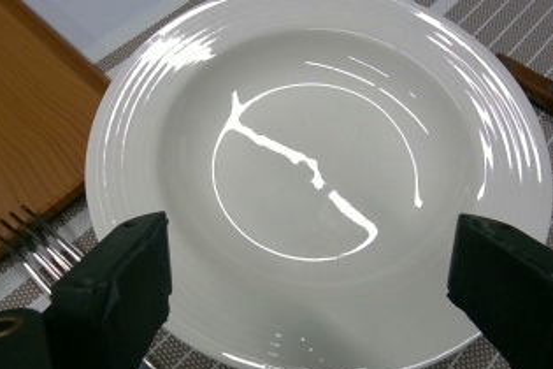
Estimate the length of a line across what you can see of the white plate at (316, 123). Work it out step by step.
Actual size ≈ 20.3 cm
Edge pixels: (88, 192), (552, 192)
Size in the image = 552 − 88 = 464 px
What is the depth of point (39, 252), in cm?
18.8
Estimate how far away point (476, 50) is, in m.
0.200
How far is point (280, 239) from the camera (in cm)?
18.5
